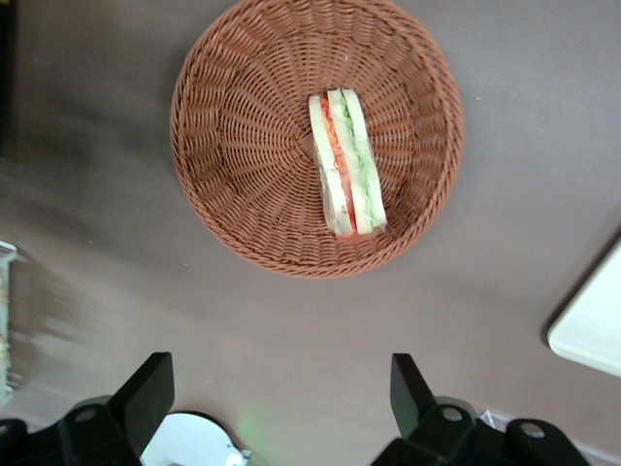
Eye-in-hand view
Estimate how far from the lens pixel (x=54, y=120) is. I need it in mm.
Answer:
approx. 445 mm
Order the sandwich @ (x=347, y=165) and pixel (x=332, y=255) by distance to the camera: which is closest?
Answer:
the sandwich @ (x=347, y=165)
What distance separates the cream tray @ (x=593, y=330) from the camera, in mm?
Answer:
approx. 490 mm
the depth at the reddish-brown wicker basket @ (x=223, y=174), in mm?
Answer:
approx. 445 mm
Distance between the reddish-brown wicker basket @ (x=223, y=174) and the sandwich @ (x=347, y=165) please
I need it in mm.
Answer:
approx. 169 mm
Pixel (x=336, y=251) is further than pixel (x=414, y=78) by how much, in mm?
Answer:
approx. 79 mm
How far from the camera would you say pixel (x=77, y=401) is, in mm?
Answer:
approx. 653 mm
